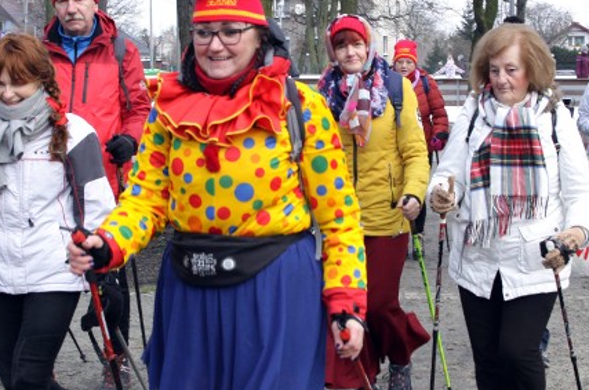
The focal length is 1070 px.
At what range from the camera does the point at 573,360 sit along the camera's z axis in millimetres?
5032

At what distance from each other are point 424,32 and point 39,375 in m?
54.1

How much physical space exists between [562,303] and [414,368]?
5.13 ft

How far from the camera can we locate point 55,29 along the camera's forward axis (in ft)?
18.4

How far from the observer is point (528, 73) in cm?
459

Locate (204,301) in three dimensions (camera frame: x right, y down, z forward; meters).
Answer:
(-0.27, 0.33, 3.30)

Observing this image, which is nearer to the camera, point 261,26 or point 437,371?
point 261,26

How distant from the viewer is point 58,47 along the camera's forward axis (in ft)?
18.1

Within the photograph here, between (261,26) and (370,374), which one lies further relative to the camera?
(370,374)

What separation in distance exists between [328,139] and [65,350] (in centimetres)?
393

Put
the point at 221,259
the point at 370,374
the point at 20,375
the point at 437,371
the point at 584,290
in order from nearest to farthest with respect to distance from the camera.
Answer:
1. the point at 221,259
2. the point at 20,375
3. the point at 370,374
4. the point at 437,371
5. the point at 584,290

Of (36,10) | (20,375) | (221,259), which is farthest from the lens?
(36,10)

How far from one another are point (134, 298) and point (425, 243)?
3.53 m

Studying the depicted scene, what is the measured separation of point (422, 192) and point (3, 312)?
6.45 ft

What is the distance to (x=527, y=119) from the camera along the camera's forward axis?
14.9 ft

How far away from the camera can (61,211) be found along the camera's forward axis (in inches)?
168

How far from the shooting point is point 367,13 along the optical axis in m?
45.6

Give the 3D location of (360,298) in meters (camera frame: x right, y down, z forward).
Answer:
(0.21, 0.32, 3.32)

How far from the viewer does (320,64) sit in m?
43.4

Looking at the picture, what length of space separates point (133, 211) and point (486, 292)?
1804 millimetres

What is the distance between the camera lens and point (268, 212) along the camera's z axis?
10.8ft

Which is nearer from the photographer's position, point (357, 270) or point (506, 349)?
point (357, 270)

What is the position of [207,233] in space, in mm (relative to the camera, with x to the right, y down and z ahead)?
(-265, 118, 3288)
